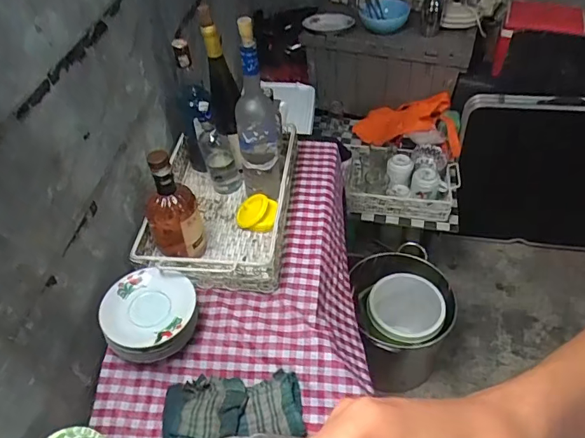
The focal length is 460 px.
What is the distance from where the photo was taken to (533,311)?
1701 mm

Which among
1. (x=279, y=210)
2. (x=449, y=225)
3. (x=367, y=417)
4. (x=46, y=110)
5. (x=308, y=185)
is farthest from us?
(x=449, y=225)

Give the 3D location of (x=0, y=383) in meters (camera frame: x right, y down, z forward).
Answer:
(-0.345, 0.194, 0.548)

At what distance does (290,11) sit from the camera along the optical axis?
1.664 m

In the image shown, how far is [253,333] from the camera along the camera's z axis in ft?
2.562

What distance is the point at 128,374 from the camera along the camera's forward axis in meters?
0.755

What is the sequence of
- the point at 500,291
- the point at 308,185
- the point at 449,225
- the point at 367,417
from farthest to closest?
the point at 500,291 → the point at 449,225 → the point at 308,185 → the point at 367,417

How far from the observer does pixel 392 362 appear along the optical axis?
152.1cm

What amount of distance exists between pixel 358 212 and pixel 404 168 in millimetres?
200

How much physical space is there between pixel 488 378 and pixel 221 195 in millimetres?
1107

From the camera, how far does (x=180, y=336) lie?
725 mm

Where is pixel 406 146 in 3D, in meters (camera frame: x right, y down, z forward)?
(0.374, -0.238, 1.530)

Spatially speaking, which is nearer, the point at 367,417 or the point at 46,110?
the point at 367,417

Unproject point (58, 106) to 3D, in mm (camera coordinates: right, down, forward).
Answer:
(-313, -151, 620)

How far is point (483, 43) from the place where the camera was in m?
1.711

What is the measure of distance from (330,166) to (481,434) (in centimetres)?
88.0

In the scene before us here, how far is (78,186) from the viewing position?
680 millimetres

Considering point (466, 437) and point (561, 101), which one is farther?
point (561, 101)

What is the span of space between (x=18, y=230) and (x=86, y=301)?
20.2 centimetres

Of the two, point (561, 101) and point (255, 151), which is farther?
point (561, 101)

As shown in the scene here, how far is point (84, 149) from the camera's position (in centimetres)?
69.0

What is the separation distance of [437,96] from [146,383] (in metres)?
1.232

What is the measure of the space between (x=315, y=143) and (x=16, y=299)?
0.712m
